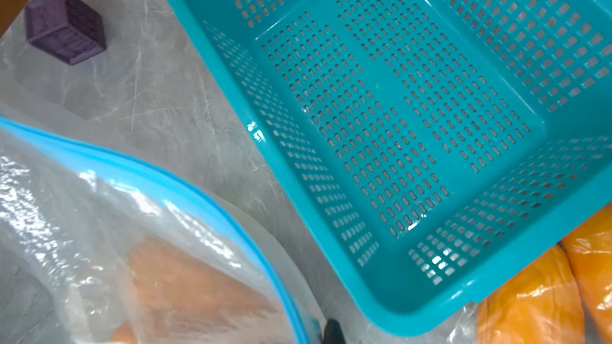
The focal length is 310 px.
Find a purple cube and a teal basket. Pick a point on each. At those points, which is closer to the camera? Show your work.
Purple cube: pixel (65, 28), depth: about 36.6 cm
Teal basket: pixel (418, 93), depth: about 33.1 cm
Compare the depths: 33.1 < 36.6
Answer: teal basket
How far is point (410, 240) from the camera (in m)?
0.303
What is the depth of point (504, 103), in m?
0.320
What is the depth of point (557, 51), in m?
0.263
